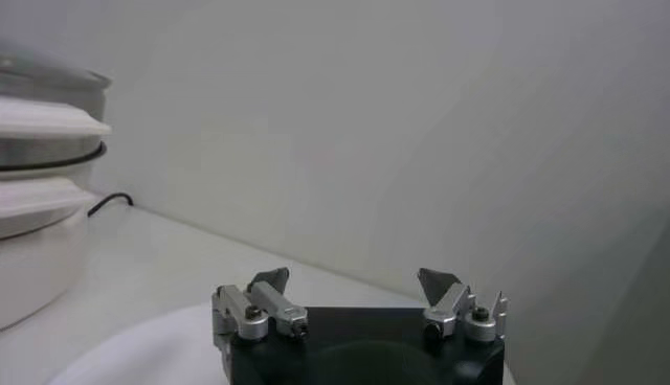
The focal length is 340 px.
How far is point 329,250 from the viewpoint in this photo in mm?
557

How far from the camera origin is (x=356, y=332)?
148 mm

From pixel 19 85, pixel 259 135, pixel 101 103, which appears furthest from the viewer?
pixel 259 135

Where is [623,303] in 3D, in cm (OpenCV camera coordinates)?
(41.2, 15.9, 49.2)

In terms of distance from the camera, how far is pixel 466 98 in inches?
18.66

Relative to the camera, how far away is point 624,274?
484 millimetres

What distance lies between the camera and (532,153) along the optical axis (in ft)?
1.547

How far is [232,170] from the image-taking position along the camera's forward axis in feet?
1.841

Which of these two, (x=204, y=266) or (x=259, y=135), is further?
(x=259, y=135)

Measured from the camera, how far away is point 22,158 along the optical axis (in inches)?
9.88

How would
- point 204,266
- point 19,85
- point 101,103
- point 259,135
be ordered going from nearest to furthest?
point 19,85
point 101,103
point 204,266
point 259,135

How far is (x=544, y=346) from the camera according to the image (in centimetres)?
52.4

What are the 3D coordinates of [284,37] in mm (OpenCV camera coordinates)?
(-81, -233, 507)

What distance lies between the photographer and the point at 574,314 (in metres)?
0.506

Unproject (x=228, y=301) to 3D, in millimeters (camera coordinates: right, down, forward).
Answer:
(-52, 51, 162)

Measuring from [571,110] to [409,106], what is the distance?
211 millimetres

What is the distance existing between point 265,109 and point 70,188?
30.5 centimetres

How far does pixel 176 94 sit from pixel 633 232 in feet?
2.343

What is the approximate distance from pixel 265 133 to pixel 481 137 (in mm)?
321

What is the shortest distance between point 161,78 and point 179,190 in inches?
7.33

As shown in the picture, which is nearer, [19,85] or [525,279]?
[19,85]

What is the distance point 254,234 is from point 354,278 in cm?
18.1

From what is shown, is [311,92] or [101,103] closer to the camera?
[101,103]
